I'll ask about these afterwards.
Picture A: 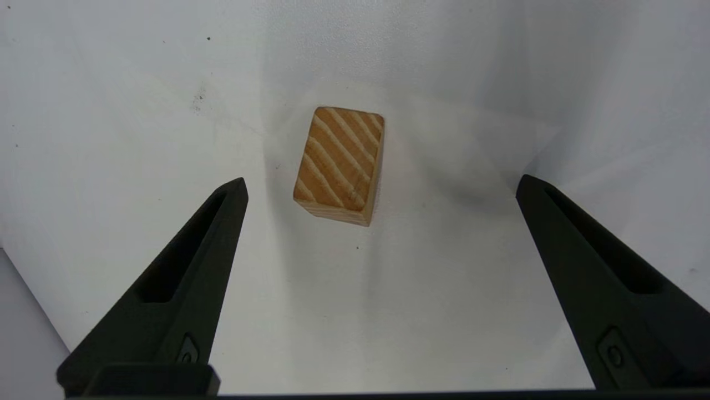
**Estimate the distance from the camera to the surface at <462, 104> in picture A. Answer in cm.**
Along the camera's viewing axis, the surface at <462, 104> in picture A is 11.4 centimeters out.

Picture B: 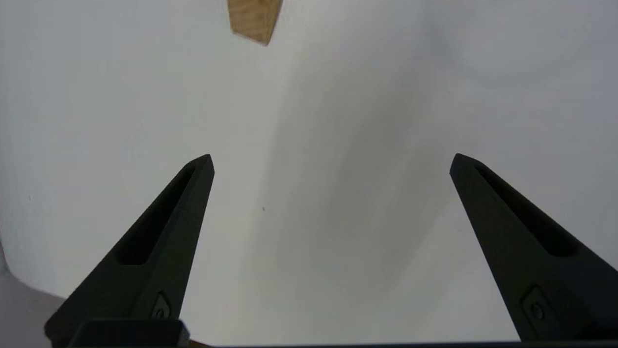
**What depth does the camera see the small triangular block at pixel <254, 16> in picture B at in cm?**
The small triangular block at pixel <254, 16> in picture B sits 18.1 centimeters from the camera.

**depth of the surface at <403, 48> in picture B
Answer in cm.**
From where the picture was taken, the surface at <403, 48> in picture B is about 19.2 centimeters away.

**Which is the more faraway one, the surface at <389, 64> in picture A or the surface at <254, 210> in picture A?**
Comparing the surface at <254, 210> in picture A and the surface at <389, 64> in picture A, the more distant object is the surface at <254, 210> in picture A.

